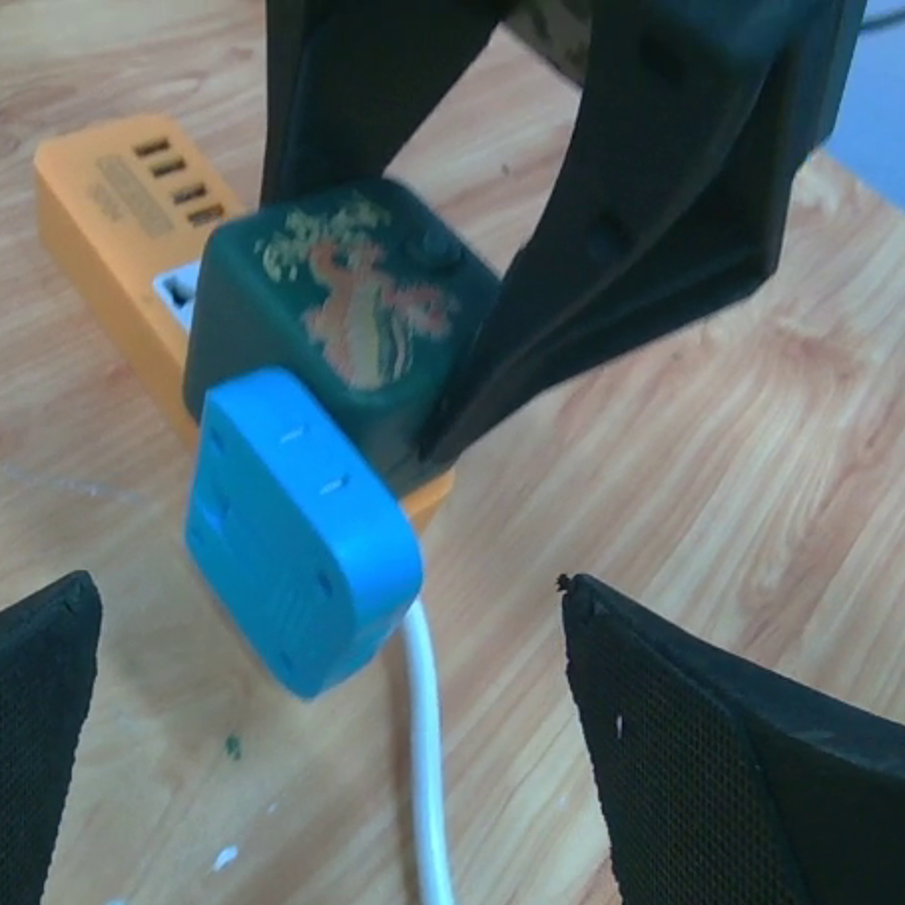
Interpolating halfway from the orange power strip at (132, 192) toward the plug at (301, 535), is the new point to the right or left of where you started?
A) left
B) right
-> B) right
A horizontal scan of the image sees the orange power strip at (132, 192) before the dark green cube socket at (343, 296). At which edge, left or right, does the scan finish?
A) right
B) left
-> A) right
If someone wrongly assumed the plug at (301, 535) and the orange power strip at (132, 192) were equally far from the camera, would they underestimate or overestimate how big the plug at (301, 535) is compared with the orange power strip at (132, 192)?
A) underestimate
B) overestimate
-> B) overestimate
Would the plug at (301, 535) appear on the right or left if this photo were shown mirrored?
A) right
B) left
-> A) right
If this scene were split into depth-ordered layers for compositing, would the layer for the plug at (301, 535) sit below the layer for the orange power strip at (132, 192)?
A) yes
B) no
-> B) no
